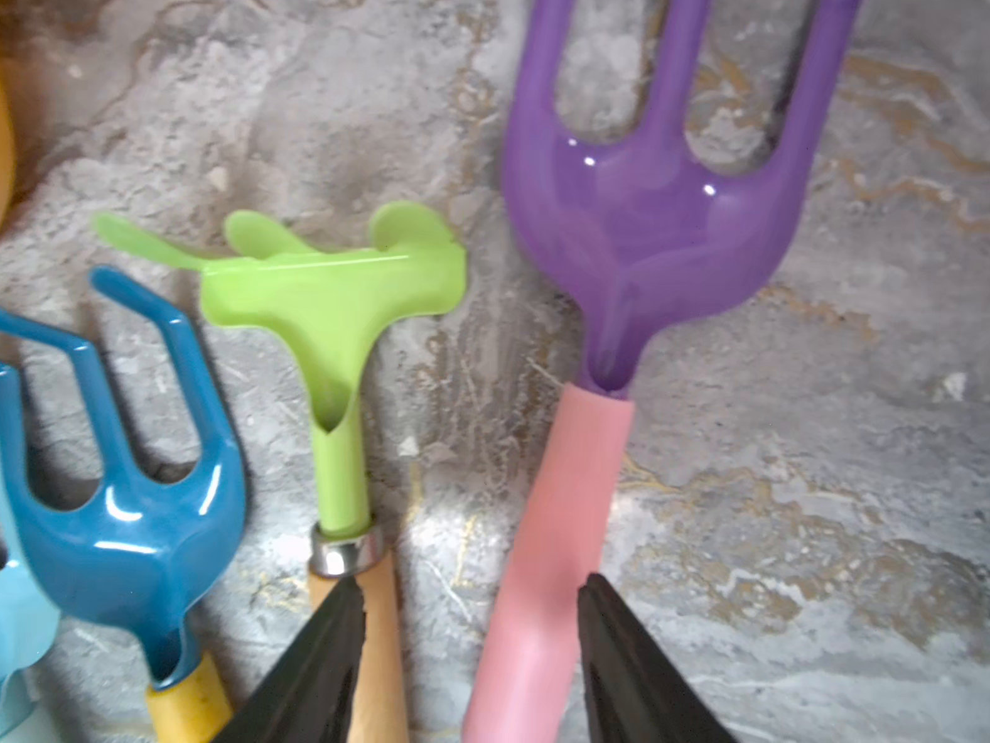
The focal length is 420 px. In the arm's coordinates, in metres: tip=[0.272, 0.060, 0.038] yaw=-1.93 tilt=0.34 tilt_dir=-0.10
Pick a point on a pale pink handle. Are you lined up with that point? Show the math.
Pale pink handle: at (530, 650)
Spot straight below the gripper: (487, 525)
Gap right in the image ≈ 0.013 m
Gap up in the image ≈ -0.022 m
Image right, in the arm's axes = (cos(yaw), sin(yaw)) = (cos(-1.93), sin(-1.93)) = (-0.352, -0.936)
Image up, in the arm's axes = (-sin(yaw), cos(yaw)) = (0.936, -0.352)
Move = gap right × image right + gap up × image up = 0.013 × (-0.352, -0.936) + (-0.022) × (0.936, -0.352) = (-0.025, -0.004) m
Target = tip + move = (0.272, 0.060) + (-0.025, -0.004) = (0.247, 0.056) m
Length of the move = √((-0.025)² + (-0.004)²) = 0.025 m
Lined up (within 0.02 m)? 0.025 ≥ 0.02, so no
